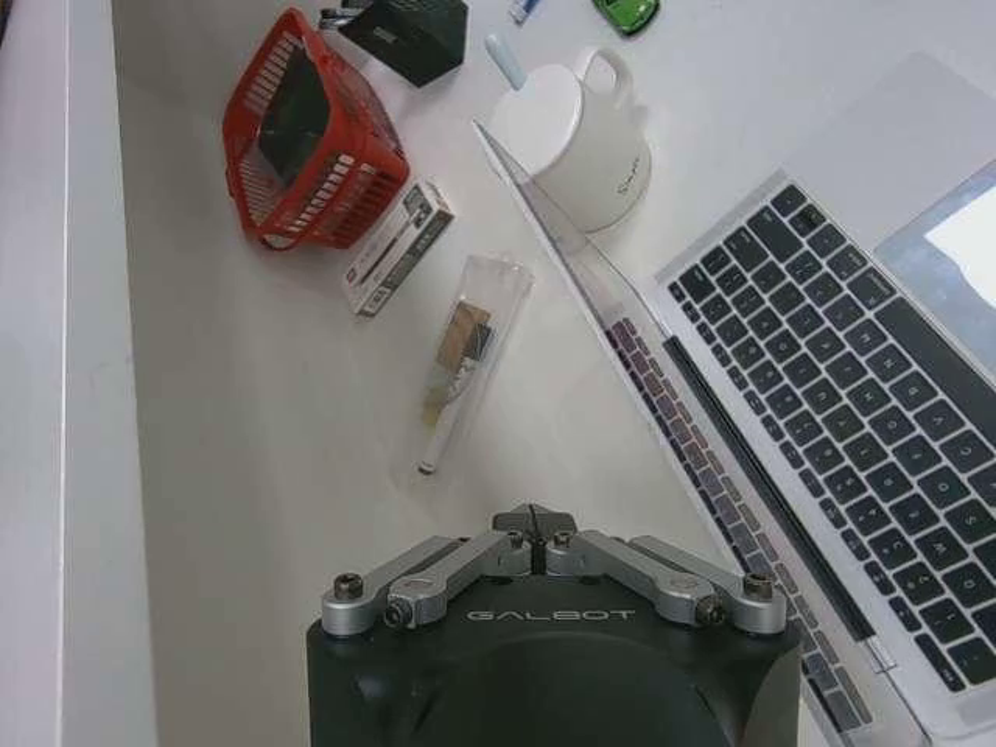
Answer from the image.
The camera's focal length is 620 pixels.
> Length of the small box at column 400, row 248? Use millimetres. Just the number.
152
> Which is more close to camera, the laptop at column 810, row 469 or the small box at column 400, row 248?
laptop
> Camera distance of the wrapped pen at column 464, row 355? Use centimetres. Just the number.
53.9
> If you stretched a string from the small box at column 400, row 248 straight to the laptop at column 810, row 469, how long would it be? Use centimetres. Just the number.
42.7
